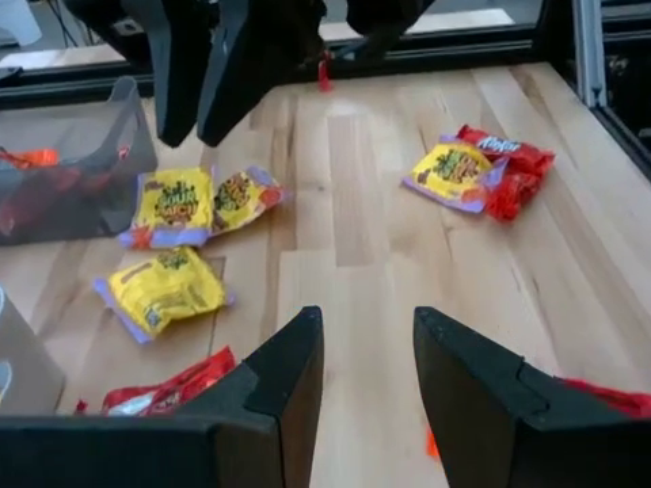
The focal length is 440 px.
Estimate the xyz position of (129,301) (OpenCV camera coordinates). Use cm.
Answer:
(-13.7, 4.0, 30.7)

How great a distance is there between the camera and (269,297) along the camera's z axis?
0.320 metres

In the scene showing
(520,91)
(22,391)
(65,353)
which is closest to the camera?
(22,391)

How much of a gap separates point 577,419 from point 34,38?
12.783ft

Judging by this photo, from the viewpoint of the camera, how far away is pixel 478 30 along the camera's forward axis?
56.0 cm

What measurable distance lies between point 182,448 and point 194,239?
33.2 centimetres

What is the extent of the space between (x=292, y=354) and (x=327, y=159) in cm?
36.8

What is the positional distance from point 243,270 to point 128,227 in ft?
0.399

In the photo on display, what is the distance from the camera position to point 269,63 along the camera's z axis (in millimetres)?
211

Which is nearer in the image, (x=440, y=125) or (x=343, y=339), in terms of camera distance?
(x=343, y=339)

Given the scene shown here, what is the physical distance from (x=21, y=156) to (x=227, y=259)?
24.8cm

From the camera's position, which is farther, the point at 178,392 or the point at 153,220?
the point at 153,220

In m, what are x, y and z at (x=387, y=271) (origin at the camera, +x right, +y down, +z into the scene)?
(0.046, 0.021, 0.327)

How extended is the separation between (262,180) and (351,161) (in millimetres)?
94

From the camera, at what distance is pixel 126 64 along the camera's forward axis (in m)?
0.571

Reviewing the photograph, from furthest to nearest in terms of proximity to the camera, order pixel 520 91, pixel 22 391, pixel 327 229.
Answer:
pixel 520 91 → pixel 327 229 → pixel 22 391

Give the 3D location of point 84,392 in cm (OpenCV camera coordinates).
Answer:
(-15.4, 9.5, 28.0)

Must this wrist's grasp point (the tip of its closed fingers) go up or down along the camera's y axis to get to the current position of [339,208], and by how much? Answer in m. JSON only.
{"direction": "up", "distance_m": 0.051}

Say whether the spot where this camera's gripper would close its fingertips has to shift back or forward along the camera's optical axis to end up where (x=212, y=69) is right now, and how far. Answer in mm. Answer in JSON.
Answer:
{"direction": "forward", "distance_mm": 84}

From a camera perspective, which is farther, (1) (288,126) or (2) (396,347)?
(1) (288,126)

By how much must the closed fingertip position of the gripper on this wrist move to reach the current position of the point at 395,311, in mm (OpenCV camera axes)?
(37, 26, 194)

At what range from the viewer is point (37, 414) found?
0.869 ft

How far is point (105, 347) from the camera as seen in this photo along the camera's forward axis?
0.302 m

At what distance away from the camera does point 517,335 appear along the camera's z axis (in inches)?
11.13

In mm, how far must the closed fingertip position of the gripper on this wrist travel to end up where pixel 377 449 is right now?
164

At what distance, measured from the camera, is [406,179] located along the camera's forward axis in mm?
395

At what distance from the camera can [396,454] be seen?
0.240 m
